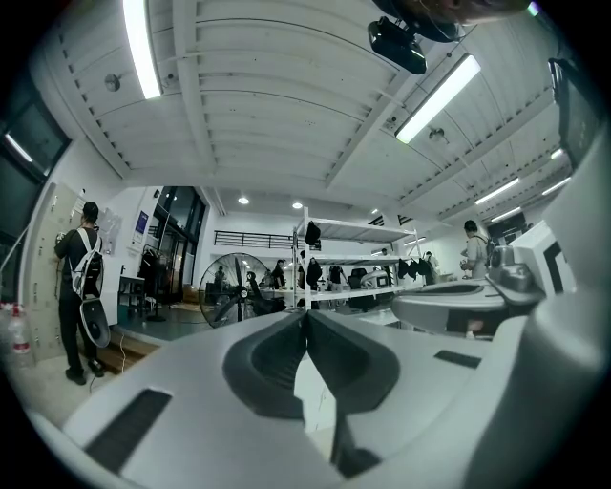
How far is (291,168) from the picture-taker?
7.133 feet

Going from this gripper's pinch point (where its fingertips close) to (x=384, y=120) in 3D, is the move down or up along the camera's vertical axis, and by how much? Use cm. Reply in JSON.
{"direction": "up", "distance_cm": 137.3}

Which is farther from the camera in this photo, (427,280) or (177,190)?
(177,190)

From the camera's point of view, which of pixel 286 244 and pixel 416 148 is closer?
pixel 416 148

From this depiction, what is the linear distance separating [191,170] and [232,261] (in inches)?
72.62

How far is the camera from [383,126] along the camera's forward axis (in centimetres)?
138.6

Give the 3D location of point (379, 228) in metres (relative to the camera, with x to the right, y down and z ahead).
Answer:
(1.033, -0.172, 1.864)

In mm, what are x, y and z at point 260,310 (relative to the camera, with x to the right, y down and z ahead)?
(-455, 710, 1345)

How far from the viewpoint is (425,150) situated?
160.7 centimetres

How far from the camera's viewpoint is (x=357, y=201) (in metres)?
2.677

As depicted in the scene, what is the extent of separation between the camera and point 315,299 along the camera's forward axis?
1358mm

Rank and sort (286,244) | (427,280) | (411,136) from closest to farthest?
(411,136)
(427,280)
(286,244)

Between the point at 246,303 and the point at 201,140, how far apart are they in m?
1.955

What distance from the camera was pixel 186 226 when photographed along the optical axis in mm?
4609

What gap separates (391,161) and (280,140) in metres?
1.759

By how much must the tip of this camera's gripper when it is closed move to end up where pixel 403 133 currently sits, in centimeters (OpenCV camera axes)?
(104.5, -121.1, 103.7)

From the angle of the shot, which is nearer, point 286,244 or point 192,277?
point 192,277

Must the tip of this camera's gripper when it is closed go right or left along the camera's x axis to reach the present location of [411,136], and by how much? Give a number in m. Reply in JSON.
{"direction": "right", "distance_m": 1.168}

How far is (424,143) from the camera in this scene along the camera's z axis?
150.1 centimetres

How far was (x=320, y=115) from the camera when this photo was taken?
4.348 feet

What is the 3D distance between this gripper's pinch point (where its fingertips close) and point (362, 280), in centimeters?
210.1

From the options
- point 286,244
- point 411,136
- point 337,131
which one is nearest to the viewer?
point 411,136

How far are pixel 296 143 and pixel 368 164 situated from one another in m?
1.204

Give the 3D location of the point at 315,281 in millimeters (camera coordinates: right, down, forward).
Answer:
(102, 390, 1365)

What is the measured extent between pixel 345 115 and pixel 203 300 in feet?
7.743

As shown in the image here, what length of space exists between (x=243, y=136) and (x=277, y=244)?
621.0 cm

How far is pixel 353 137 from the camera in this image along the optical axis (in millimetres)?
1578
